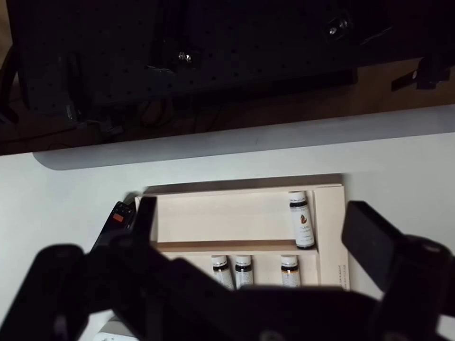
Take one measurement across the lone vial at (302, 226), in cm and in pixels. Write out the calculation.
Physical size ≈ 7.8 cm
Opposite edges: (296, 191), (306, 248)
Size in the image = √((306 - 296)² + (248 - 191)²) = 58 px
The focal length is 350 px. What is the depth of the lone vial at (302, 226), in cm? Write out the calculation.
Distance from the camera = focal length × physical size / size in the image = 350 × 7.8 / 58 = 47.1 cm
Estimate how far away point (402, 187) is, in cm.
45.5
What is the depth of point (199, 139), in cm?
51.2
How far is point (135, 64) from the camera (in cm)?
50.7
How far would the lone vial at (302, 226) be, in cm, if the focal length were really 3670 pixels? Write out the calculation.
Distance from the camera = focal length × physical size / size in the image = 3670 × 7.8 / 58 = 493.6 cm
